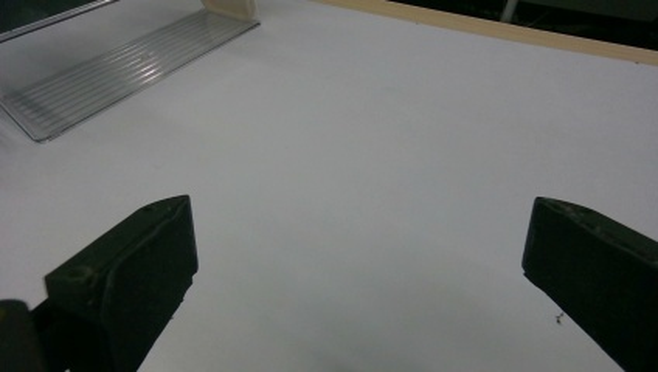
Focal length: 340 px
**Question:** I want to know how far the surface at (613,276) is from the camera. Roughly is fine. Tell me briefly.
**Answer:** 67 millimetres or so.

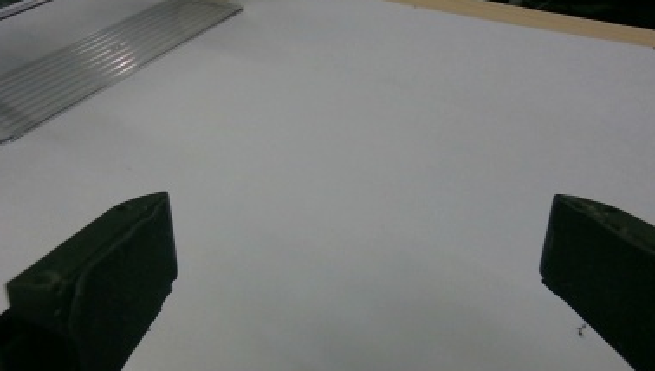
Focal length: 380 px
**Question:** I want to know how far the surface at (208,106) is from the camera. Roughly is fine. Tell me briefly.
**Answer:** 275 millimetres or so.

